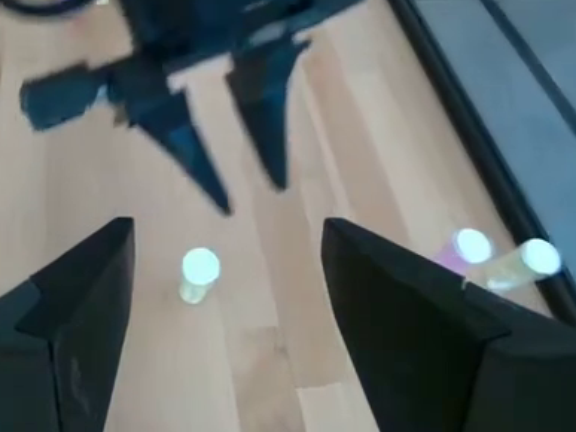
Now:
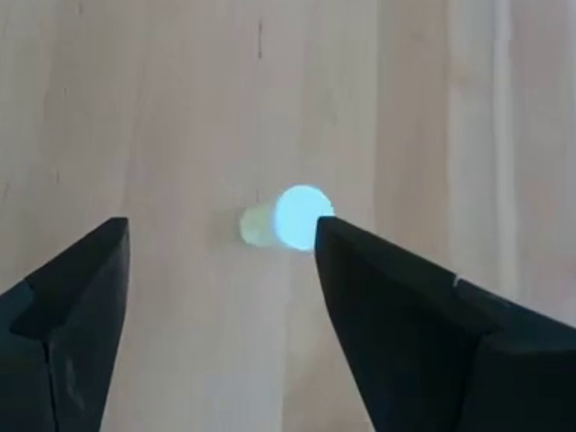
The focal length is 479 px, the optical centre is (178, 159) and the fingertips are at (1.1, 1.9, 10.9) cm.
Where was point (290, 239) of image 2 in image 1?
[197, 279]
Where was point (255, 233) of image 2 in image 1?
[187, 292]
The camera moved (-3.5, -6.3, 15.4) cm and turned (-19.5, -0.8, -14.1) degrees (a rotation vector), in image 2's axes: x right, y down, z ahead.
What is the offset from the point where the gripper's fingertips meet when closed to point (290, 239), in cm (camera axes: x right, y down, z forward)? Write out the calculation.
In image 1: (197, 279)
Lens distortion: small
With the camera's turn undone = (197, 279) rotated by (19.5, 0.8, 14.1) degrees = (194, 117)
Shift in y = 117 - 239 = -122 px
Pixels from centre = 117 - 159 = -42 px
Depth = (focal length * move down - pixels from centre * move ahead) / shift = (479 * (-6.3) - (-42) * 15.4) / (-122) = (-3017.7 - (-646.8)) / (-122) = -2370.9 / (-122) = 19.4 cm
Right of the camera = (x - centre x) * depth / focal length = (290 - 178) * 19.4 / 479 = 4.5 cm
Down from the camera = (y - centre y) * depth / focal length = (239 - 159) * 19.4 / 479 = 3.2 cm
From the fingertips = (right, down, depth) - fingertips = (4.5, 3.2, 19.4) - (1.1, 1.9, 10.9) = (3.4, 1.3, 8.5) cm
Between the fingers? no
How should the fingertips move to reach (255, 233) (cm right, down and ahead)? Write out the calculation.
In image 1: (187, 292)
Lens distortion: small
With the camera's turn undone = (187, 292) rotated by (19.5, 0.8, 14.1) degrees = (181, 126)
Shift in y = 126 - 233 = -107 px
Pixels from centre = 126 - 159 = -33 px
Depth = (focal length * move down - pixels from centre * move ahead) / shift = (479 * (-6.3) - (-33) * 15.4) / (-107) = (-3017.7 - (-508.2)) / (-107) = -2509.5 / (-107) = 23.5 cm
Right of the camera = (x - centre x) * depth / focal length = (255 - 178) * 23.5 / 479 = 3.8 cm
Down from the camera = (y - centre y) * depth / focal length = (233 - 159) * 23.5 / 479 = 3.6 cm
From the fingertips = (right, down, depth) - fingertips = (3.8, 3.6, 23.5) - (1.1, 1.9, 10.9) = (2.7, 1.7, 12.6) cm
Between the fingers? no
